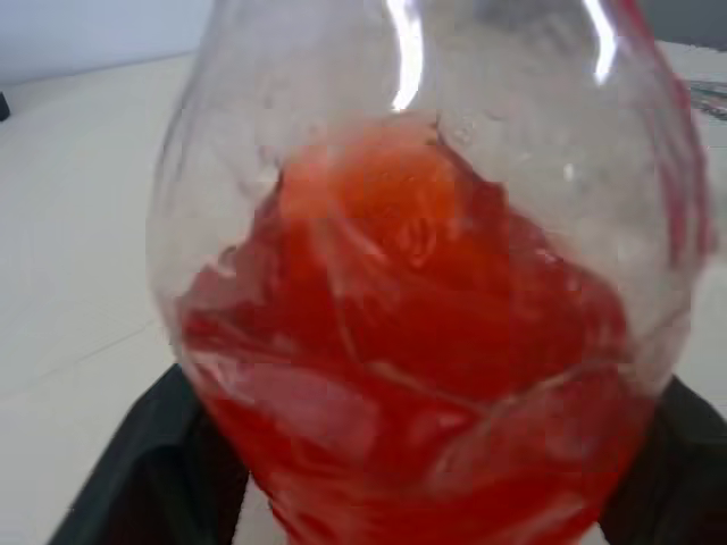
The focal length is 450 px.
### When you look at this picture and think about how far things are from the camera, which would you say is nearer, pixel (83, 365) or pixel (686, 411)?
pixel (686, 411)

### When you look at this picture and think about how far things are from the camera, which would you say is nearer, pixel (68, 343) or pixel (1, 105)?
pixel (68, 343)

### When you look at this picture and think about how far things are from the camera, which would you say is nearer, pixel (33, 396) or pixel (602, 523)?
pixel (602, 523)

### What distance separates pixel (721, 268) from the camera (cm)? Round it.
about 17 centimetres

